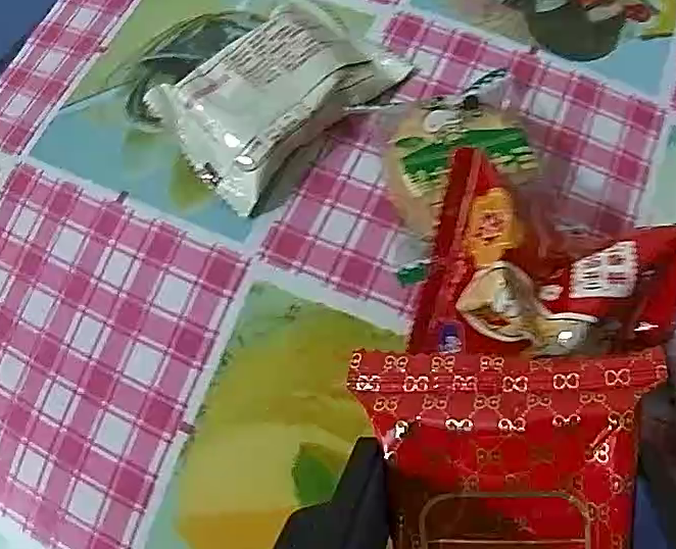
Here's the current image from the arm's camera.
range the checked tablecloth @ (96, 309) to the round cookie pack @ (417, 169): 126 mm
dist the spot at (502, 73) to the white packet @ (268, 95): 90 mm
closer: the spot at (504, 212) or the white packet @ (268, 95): the spot at (504, 212)
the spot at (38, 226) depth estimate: 234 mm
